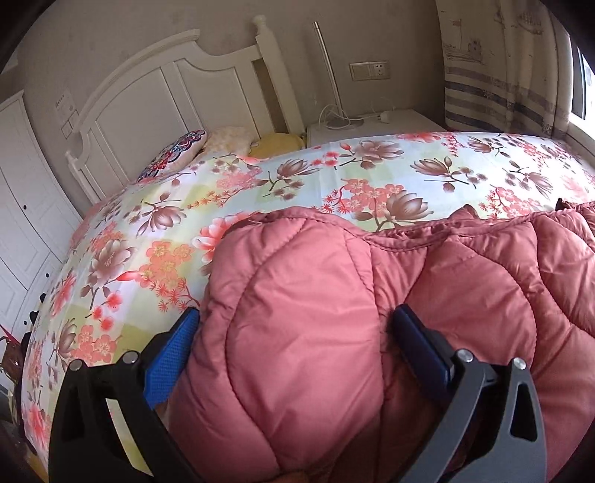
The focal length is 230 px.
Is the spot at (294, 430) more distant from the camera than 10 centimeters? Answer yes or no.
no
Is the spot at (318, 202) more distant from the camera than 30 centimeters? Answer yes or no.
no
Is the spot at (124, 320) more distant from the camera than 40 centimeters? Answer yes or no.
no
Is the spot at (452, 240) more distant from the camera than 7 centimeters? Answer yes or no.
yes
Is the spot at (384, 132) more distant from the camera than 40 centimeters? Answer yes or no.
yes
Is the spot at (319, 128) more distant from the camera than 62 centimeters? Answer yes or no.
yes
